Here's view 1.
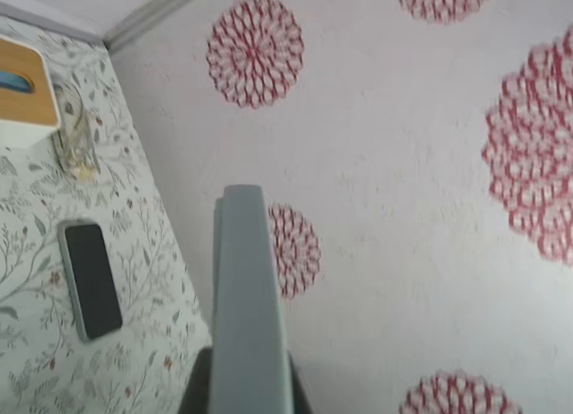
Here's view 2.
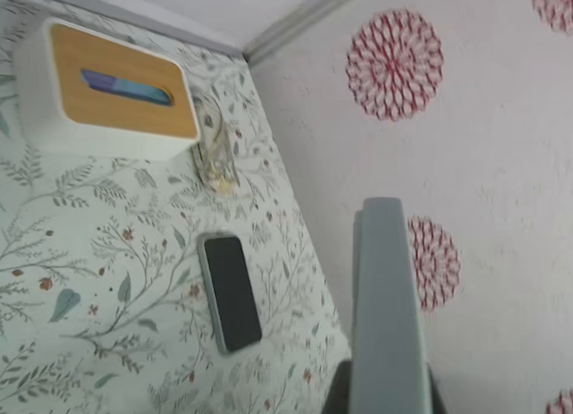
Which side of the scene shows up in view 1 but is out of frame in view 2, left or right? right
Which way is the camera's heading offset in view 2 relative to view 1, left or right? left
